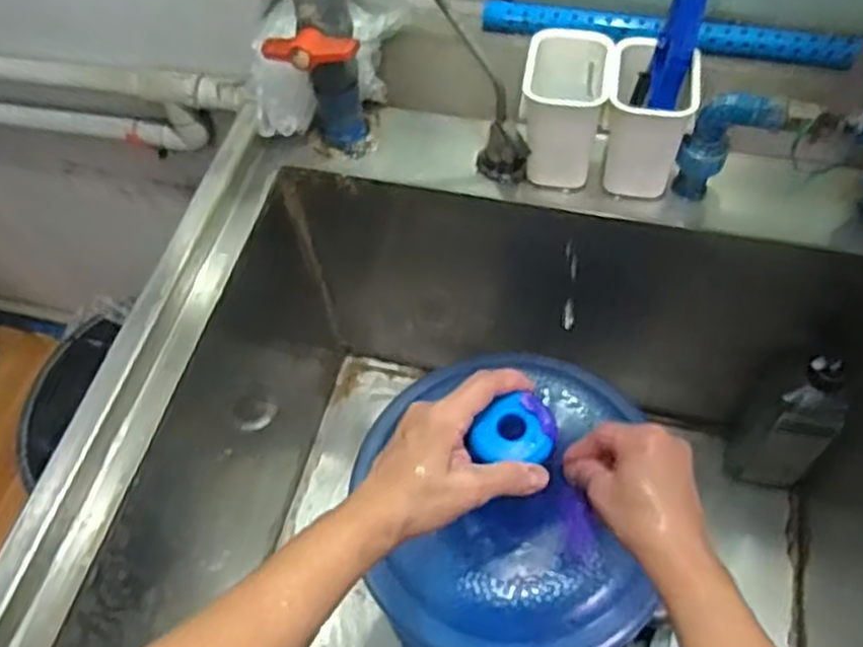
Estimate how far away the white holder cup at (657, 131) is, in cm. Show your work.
Edge pixels: (653, 38), (632, 198)
Physical span ≈ 14.4 cm
Apparent span = √((653 - 632)² + (198 - 38)²) = 161 px
Focal length ≈ 770 px
Distance from the camera = focal length · physical span / apparent span = 770 · 14.4 / 161 = 68.9 cm
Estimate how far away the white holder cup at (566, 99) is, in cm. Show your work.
Edge pixels: (577, 30), (546, 187)
Physical span ≈ 14.3 cm
Apparent span = √((577 - 546)² + (187 - 30)²) = 160 px
Distance from the camera = focal length · physical span / apparent span = 770 · 14.3 / 160 = 68.8 cm
